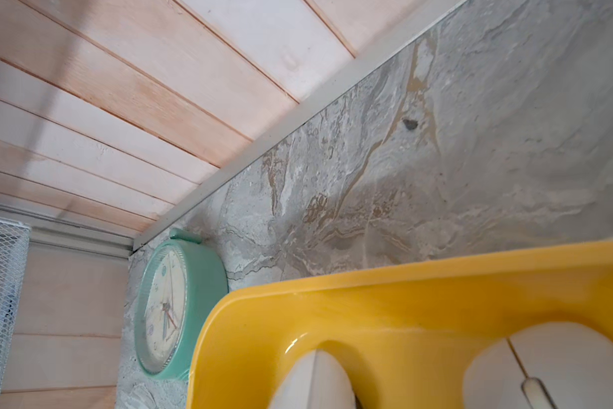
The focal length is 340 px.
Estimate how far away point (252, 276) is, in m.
0.279
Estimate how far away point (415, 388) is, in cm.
16.4
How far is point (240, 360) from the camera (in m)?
0.207
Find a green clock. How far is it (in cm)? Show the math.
Location: (183, 289)
Endpoints: (145, 370), (202, 246)
Span in the image = sqrt((202 - 145)^2 + (370 - 246)^2) = 136 px
True span ≈ 12.1 cm
Distance = focal length * true span / span in the image = 340 * 12.1 / 136 = 30.2 cm
